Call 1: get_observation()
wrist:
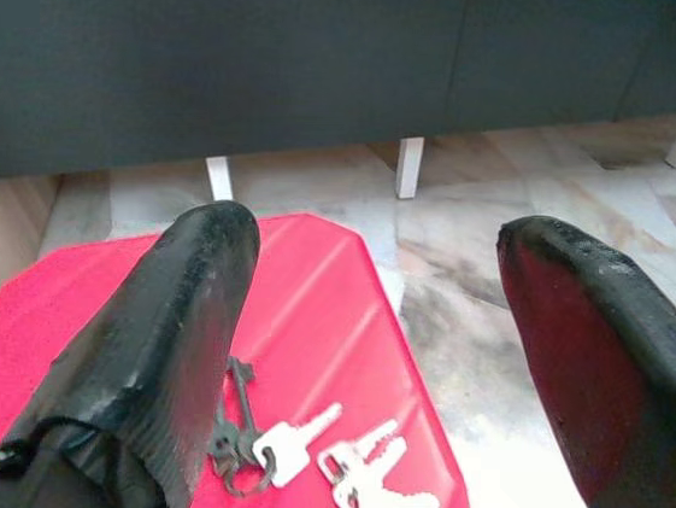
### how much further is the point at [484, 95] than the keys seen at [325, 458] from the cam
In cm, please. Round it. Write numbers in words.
fifty-eight centimetres

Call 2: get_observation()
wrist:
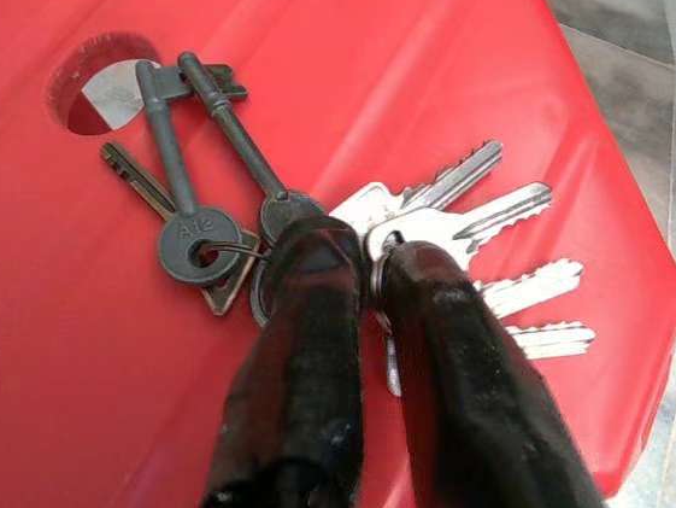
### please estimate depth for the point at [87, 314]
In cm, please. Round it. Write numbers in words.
eleven centimetres

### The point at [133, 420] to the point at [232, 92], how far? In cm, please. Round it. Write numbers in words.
eight centimetres

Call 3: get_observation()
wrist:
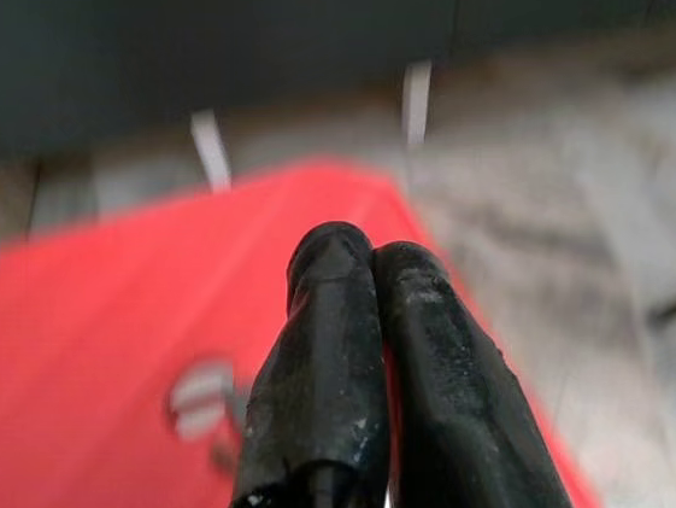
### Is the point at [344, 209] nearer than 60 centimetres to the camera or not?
yes

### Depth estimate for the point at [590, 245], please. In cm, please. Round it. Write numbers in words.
seventy-nine centimetres

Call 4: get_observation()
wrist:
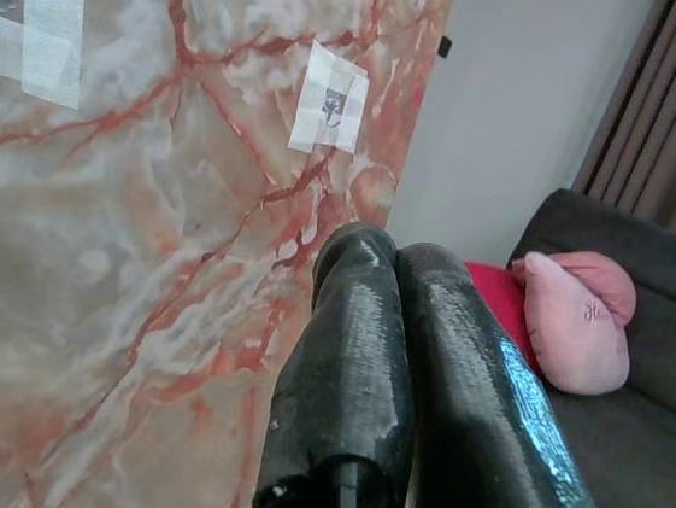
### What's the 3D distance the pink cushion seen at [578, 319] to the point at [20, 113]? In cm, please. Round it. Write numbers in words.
ninety-four centimetres

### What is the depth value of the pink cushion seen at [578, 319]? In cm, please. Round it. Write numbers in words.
ninety-three centimetres

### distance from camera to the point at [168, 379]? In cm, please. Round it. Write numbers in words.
forty-six centimetres

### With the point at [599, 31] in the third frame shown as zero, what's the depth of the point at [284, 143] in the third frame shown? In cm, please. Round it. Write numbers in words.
eighteen centimetres

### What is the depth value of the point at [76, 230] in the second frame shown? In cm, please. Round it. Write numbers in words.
eleven centimetres

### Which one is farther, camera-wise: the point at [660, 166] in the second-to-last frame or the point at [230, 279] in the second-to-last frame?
the point at [660, 166] in the second-to-last frame

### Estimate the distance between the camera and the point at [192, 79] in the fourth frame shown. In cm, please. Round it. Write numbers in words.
thirty-seven centimetres

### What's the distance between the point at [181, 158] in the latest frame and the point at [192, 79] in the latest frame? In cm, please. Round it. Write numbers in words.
six centimetres

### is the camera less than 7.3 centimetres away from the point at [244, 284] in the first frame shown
no

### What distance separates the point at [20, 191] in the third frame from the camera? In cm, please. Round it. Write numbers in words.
eighty-seven centimetres

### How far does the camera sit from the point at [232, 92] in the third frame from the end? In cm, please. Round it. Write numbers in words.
twelve centimetres

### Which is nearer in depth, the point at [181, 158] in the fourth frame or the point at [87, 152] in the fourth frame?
the point at [87, 152] in the fourth frame

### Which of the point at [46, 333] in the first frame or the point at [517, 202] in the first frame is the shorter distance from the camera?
the point at [46, 333] in the first frame

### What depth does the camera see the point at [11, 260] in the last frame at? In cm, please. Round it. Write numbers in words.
thirty-three centimetres

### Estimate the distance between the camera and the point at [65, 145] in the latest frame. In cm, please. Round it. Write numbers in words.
thirty-two centimetres

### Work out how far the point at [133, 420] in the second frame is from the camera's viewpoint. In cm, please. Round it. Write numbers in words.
ten centimetres

